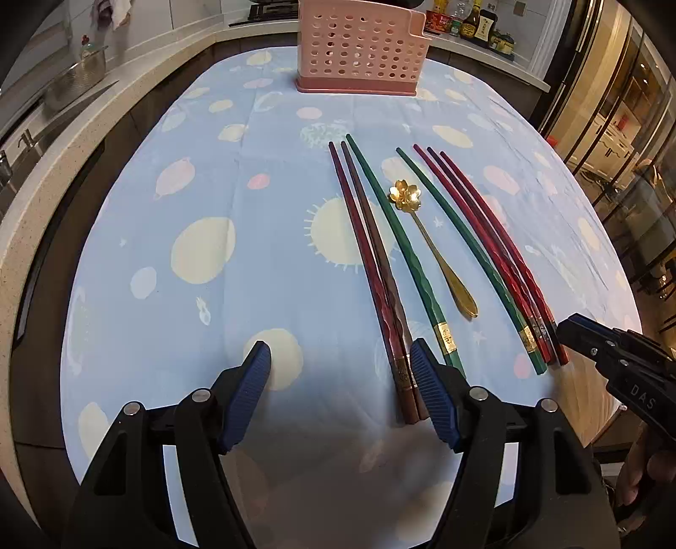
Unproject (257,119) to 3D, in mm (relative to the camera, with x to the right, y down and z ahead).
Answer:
(-92, -175, 246)

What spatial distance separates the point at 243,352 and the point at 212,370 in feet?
0.072

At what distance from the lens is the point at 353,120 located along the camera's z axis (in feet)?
0.842

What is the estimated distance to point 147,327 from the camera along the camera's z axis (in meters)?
0.133

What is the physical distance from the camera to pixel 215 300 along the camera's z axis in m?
0.148

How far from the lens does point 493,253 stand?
0.602 feet

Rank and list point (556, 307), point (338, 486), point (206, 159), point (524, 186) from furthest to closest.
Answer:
point (524, 186)
point (206, 159)
point (556, 307)
point (338, 486)

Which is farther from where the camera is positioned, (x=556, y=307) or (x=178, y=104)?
(x=178, y=104)

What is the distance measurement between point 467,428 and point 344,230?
0.146 metres

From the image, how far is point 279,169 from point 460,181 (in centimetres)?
17.2

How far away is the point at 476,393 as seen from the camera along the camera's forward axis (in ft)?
0.239

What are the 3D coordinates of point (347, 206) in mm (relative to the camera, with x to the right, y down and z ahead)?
(6, -51, 192)

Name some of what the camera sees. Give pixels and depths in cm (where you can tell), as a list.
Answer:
- gold flower-bowl spoon (427, 236): 18.6 cm
- metal pot (76, 80)
- blue patterned tablecloth (203, 160): 20.8 cm
- pink perforated holder (359, 46)

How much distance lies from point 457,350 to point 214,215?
194 millimetres

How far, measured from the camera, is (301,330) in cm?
14.5

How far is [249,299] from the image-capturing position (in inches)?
5.92

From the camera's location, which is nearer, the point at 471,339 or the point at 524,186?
the point at 471,339

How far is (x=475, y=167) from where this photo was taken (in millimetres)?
240
